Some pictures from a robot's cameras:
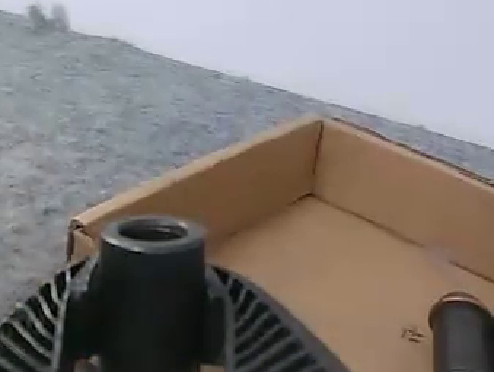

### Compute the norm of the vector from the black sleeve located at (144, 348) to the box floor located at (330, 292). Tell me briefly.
Close to 15.3 centimetres.

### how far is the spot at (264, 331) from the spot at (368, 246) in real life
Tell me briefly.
Around 19.5 centimetres.

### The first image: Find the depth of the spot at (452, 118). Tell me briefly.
42.3 centimetres, roughly.

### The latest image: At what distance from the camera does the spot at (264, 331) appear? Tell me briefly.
Estimated at 10.6 centimetres.

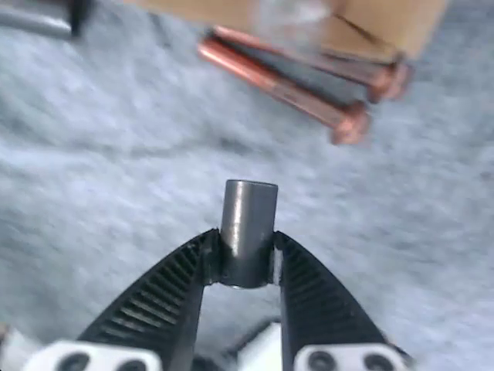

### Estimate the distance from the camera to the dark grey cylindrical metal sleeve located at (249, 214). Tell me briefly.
Its depth is about 11.7 centimetres.

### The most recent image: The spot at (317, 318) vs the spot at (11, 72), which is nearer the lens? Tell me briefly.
Going with the spot at (317, 318).

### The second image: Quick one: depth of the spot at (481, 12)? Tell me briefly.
That's 13.1 centimetres.

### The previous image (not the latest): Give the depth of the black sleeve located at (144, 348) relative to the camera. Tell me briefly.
Somewhere near 11.8 centimetres.

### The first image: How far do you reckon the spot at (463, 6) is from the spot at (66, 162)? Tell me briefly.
roughly 24.9 centimetres

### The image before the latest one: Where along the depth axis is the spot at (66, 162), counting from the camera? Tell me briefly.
Depth: 31.7 centimetres.

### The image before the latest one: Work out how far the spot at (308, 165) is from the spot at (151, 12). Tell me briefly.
The distance is about 22.1 centimetres.

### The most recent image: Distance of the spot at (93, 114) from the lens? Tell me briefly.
Depth: 15.0 centimetres.

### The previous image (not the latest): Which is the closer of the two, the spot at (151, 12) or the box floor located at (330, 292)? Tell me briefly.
That would be the box floor located at (330, 292).

